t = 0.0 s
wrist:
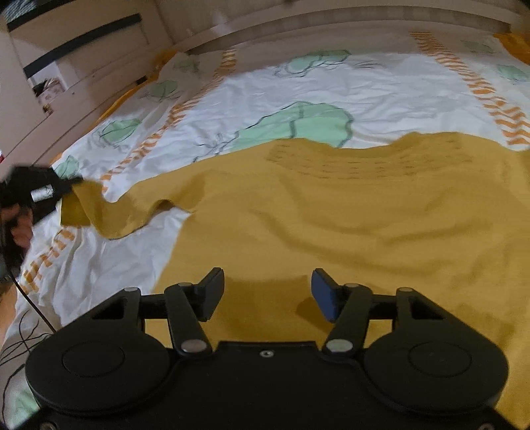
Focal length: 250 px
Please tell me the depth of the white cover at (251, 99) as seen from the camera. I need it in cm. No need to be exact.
roughly 58 centimeters
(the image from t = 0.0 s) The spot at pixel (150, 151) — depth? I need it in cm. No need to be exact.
roughly 57 centimeters
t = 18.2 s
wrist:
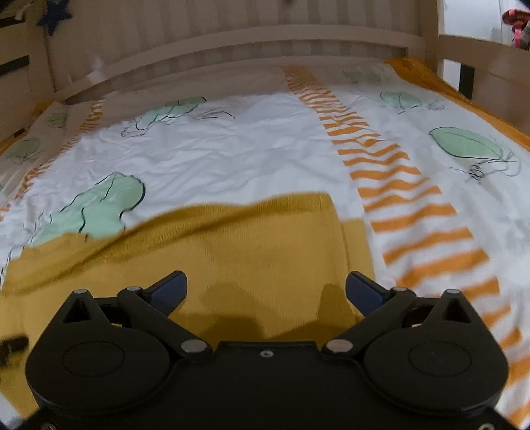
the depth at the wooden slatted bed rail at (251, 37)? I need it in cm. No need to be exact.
roughly 78 centimeters
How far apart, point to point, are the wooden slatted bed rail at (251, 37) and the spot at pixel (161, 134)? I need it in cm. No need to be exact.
roughly 63 centimeters
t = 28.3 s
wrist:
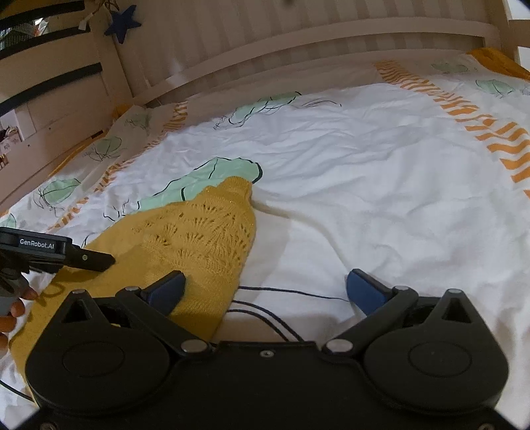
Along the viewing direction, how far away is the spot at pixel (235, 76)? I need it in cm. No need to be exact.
roughly 98 centimeters
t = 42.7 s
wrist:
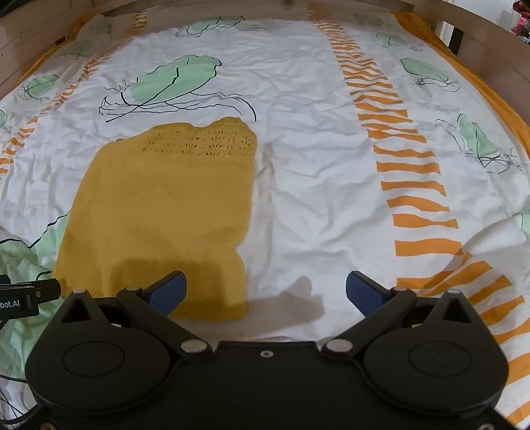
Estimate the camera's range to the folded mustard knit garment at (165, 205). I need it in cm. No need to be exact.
roughly 21 centimeters
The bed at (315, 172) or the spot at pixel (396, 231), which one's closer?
the spot at pixel (396, 231)
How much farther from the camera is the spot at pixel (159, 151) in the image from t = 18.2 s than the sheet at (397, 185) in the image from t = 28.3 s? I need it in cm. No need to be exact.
24 centimeters
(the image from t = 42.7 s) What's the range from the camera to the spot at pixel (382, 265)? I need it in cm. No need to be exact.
roughly 21 centimeters
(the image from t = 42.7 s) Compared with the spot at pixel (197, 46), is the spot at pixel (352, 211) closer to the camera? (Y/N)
Y
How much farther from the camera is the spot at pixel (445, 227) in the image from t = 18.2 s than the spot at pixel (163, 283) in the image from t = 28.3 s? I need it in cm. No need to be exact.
9 centimeters
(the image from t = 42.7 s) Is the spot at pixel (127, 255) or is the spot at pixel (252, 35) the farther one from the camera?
the spot at pixel (252, 35)
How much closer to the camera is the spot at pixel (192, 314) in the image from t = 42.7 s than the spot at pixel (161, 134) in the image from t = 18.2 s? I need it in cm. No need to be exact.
31 centimeters
